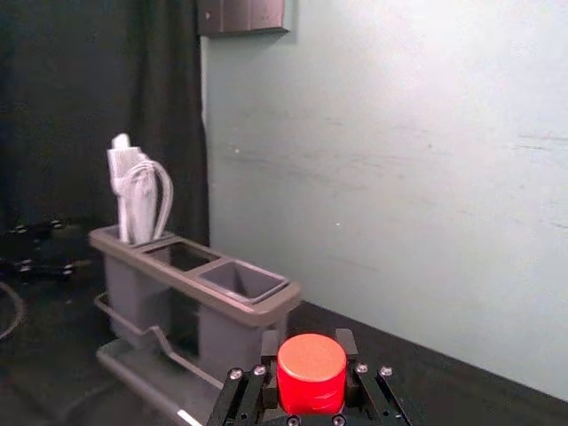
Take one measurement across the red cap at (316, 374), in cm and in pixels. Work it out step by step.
Actual size ≈ 2.4 cm
Opposite edges: (277, 374), (347, 374)
Size in pixels = 347 - 277 = 70 px
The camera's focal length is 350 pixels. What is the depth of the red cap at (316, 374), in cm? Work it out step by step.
Distance from the camera = focal length × actual size / size in pixels = 350 × 2.4 / 70 = 12.0 cm
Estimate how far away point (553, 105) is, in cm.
56.9
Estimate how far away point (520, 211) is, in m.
0.630
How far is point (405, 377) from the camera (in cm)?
41.6
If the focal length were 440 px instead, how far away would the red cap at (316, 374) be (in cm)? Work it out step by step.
Distance from the camera = focal length × actual size / size in pixels = 440 × 2.4 / 70 = 15.1 cm
